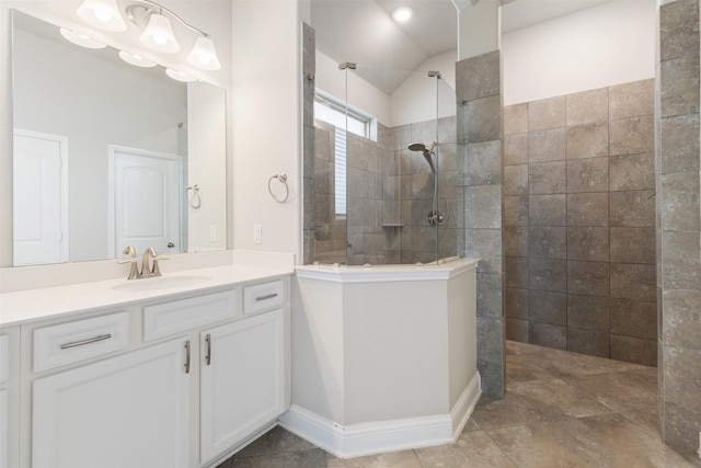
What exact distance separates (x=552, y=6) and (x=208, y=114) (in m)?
2.88

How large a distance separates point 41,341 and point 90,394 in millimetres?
236

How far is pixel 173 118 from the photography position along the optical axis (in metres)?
1.89

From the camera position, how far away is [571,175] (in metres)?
2.85

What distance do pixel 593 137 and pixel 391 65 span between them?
72.7 inches

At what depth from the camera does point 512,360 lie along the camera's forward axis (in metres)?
2.76

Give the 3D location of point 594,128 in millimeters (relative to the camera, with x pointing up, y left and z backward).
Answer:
(882, -2044, -2752)

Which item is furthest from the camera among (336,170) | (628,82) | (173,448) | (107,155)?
(628,82)

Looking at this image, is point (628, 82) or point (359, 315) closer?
point (359, 315)

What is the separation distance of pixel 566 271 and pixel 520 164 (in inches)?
41.0

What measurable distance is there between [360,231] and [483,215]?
0.82 m

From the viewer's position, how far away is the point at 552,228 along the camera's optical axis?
2.95 metres

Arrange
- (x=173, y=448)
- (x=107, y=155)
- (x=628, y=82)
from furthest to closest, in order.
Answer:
(x=628, y=82)
(x=107, y=155)
(x=173, y=448)

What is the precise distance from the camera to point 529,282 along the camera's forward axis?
121 inches

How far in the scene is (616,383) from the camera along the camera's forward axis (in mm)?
2340

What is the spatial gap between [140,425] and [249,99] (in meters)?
1.81

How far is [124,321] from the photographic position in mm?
1152

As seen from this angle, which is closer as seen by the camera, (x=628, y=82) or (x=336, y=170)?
(x=336, y=170)

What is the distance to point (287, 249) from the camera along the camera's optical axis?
1.91 m

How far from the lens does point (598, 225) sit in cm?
277

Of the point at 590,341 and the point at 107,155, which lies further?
the point at 590,341

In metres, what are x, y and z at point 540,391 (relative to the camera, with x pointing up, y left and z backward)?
(-1.07, -1.29, -2.23)

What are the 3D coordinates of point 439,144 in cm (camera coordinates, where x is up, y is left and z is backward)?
(61, -60, -222)
